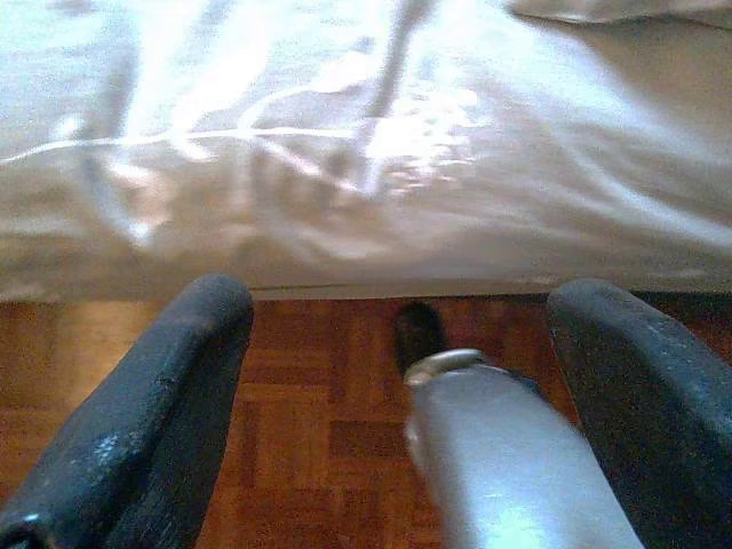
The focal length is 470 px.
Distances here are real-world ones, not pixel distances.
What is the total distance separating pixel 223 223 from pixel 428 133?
11.7cm

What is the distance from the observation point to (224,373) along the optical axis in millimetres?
81

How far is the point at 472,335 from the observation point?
0.69 metres

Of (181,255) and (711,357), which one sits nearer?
(711,357)

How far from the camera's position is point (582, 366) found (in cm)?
8.9

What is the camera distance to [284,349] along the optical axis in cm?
69.8

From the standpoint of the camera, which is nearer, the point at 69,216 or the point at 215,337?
the point at 215,337

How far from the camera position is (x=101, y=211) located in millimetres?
241

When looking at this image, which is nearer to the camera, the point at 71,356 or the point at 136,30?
the point at 136,30

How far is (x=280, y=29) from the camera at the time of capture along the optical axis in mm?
226

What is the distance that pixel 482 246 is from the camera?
25.1 centimetres

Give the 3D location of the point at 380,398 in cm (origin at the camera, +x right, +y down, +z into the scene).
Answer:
(2.5, 19.1, 69.8)

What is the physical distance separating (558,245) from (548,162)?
0.05 meters

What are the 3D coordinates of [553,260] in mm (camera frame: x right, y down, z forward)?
(108, -8, 258)

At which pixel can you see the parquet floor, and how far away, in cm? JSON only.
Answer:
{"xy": [321, 413], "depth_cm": 70.0}

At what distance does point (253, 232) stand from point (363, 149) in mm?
74

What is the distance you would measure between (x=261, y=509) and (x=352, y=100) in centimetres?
67.1

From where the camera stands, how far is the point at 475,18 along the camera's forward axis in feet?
0.74
